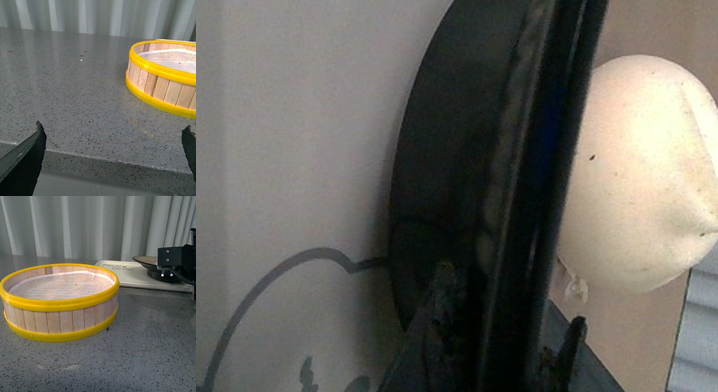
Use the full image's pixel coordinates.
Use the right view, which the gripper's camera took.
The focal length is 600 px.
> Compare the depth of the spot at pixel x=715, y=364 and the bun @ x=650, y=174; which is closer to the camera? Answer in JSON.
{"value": "bun @ x=650, y=174"}
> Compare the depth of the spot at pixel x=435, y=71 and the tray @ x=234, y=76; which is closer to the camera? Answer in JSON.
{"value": "tray @ x=234, y=76"}
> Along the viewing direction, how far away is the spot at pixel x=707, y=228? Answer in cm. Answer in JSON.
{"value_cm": 14.0}
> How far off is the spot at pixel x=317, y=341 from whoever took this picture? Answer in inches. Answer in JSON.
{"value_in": 4.7}
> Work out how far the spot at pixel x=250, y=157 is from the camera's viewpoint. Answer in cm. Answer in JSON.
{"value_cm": 9.4}
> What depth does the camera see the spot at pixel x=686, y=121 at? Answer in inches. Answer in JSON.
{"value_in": 5.4}
